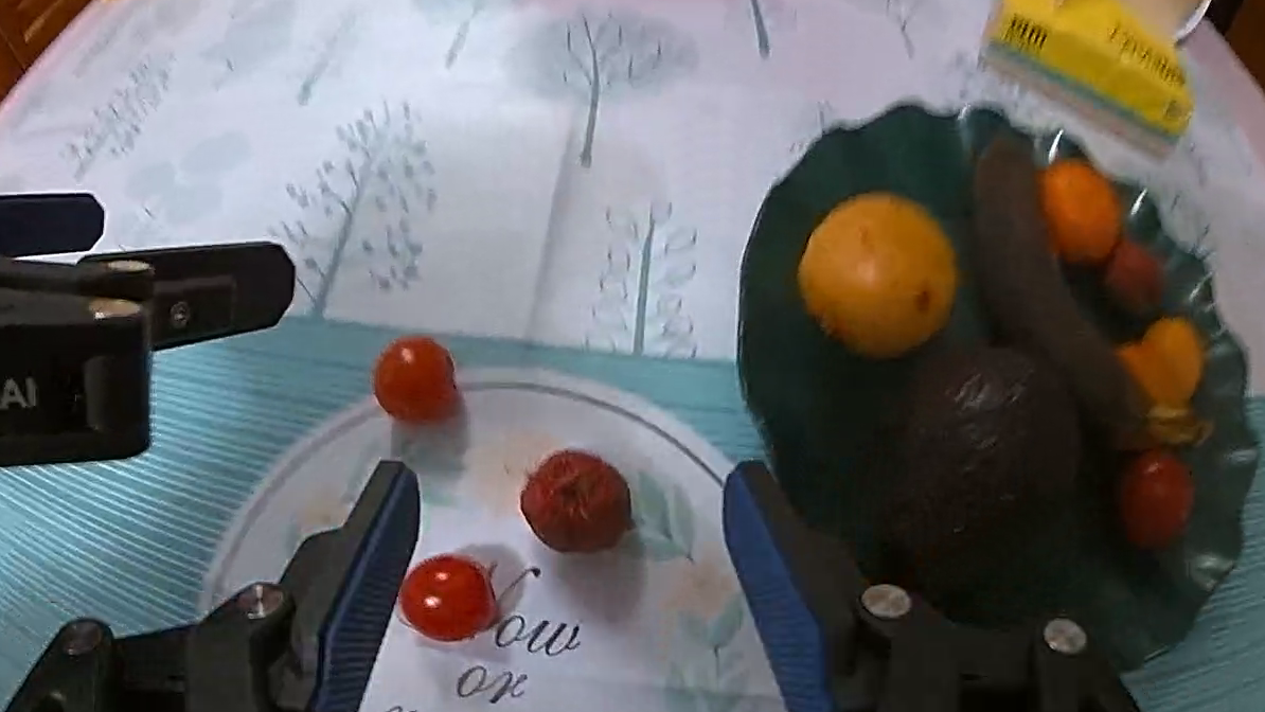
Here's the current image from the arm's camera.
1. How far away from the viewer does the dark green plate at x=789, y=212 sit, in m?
Looks like 0.221 m.
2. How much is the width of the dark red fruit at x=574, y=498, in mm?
Probably around 32 mm.
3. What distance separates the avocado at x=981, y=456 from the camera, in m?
0.139 m.
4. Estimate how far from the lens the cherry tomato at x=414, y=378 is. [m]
Approximately 0.201 m.
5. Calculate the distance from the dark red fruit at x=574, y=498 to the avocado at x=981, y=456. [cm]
approx 11.1 cm
